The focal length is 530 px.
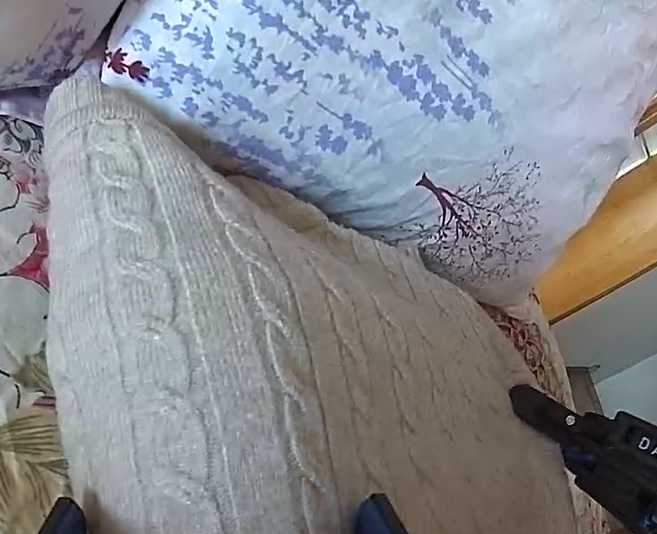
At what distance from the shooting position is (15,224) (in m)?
0.158

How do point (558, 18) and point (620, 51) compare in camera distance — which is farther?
point (620, 51)

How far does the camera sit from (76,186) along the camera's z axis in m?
0.142

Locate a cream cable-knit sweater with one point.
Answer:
(244, 435)

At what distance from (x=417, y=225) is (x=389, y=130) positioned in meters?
0.073

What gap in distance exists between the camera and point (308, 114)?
0.219 meters

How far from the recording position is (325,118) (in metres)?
0.224

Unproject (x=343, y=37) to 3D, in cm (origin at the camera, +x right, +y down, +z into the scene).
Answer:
(1.0, -9.5, 20.6)

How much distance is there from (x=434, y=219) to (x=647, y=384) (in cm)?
491.1

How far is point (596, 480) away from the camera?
0.276 meters

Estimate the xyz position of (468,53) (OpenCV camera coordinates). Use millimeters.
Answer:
(70, -104, 236)

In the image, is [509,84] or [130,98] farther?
[509,84]

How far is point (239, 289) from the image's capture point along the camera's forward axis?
0.138 meters

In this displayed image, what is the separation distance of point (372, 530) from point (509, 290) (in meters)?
0.317

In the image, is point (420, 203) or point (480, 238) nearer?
point (420, 203)

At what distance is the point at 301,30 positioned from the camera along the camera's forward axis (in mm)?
197

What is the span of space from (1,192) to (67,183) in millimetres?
40

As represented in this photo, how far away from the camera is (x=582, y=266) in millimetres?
1484
